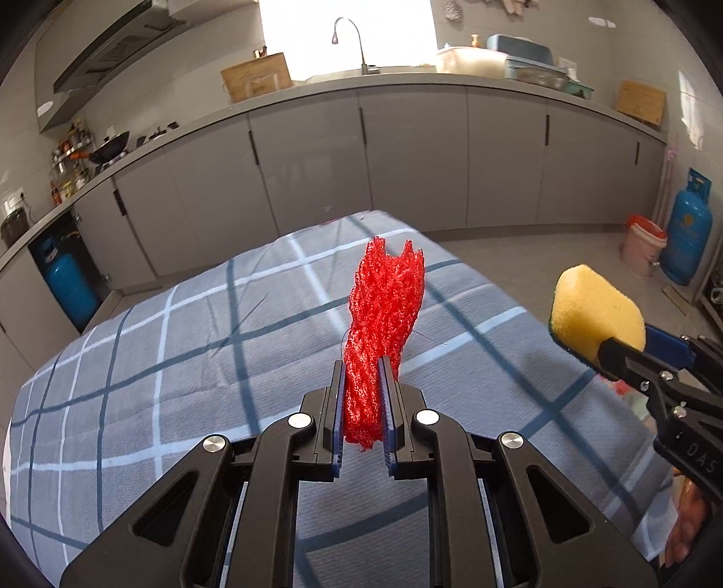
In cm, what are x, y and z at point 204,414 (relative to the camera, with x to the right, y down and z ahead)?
(-13.7, 10.5, 20.5)

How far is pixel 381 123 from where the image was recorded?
0.91m

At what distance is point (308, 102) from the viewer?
83.8 cm

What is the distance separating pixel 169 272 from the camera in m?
1.28

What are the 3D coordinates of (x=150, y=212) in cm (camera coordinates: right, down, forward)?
(-102.4, -41.3, 104.7)

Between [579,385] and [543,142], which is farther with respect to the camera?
[543,142]

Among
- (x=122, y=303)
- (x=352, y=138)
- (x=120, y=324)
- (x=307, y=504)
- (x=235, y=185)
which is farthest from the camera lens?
(x=122, y=303)

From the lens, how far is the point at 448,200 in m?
1.12

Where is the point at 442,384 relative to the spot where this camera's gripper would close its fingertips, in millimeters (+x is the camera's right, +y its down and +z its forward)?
(68, 36, 80)

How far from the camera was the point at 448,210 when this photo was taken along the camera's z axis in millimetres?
1151

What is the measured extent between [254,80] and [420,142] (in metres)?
0.94

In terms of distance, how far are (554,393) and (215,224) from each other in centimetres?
132.3

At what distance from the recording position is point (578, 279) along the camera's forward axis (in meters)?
0.12

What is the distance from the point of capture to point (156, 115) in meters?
1.14

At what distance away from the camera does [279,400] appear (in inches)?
8.49

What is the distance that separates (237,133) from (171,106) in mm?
903

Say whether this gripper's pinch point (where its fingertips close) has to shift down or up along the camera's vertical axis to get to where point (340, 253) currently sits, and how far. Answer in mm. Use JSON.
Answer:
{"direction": "up", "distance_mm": 94}

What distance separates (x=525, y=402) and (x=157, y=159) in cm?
142.8

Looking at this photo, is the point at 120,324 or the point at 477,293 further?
the point at 120,324

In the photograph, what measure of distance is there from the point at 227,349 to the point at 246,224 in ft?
3.38

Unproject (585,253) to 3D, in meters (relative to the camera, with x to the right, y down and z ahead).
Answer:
(1.179, -0.222, 1.081)

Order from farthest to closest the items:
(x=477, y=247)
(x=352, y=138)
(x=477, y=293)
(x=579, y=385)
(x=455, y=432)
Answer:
1. (x=477, y=247)
2. (x=352, y=138)
3. (x=477, y=293)
4. (x=579, y=385)
5. (x=455, y=432)

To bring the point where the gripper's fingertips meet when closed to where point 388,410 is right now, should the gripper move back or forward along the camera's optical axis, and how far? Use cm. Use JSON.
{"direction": "back", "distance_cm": 4.9}

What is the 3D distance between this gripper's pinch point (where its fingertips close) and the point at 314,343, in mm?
135

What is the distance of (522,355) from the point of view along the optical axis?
0.702 ft

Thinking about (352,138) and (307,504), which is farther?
(352,138)

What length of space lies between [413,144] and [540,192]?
0.68 metres
